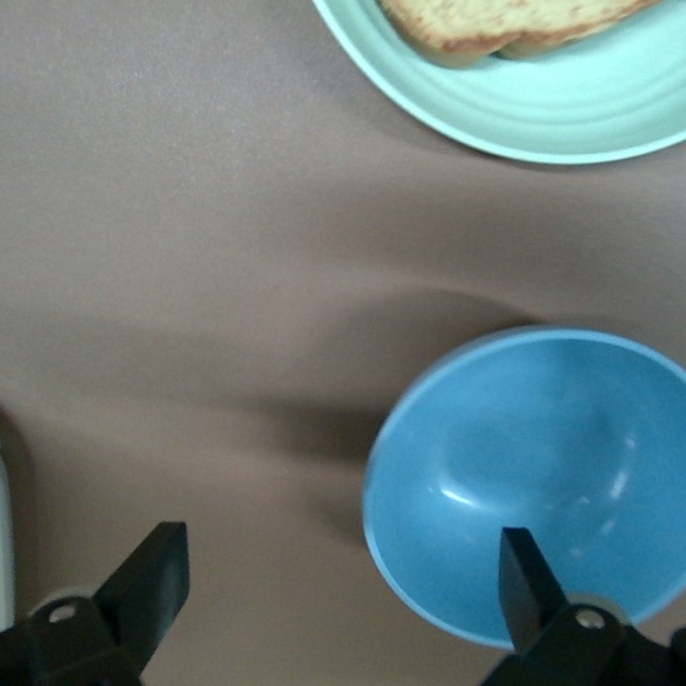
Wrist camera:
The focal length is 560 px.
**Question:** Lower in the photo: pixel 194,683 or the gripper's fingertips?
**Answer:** Pixel 194,683.

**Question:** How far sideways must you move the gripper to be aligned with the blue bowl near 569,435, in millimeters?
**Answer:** Right by 95 mm.

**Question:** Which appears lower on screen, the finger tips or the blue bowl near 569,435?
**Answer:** The finger tips.

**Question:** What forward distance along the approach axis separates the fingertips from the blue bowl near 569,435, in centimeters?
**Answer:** Approximately 8.3 cm.

